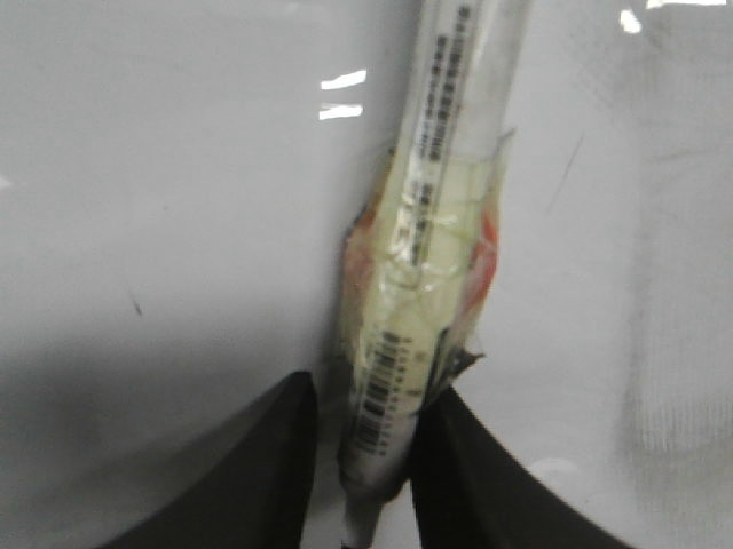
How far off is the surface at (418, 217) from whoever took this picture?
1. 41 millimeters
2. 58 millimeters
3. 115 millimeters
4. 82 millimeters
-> 4. 82 millimeters
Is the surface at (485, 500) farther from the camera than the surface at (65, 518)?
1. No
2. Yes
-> 1. No
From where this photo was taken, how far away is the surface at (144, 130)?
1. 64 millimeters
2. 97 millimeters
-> 2. 97 millimeters
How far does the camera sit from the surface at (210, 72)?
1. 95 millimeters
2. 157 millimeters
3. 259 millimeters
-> 1. 95 millimeters
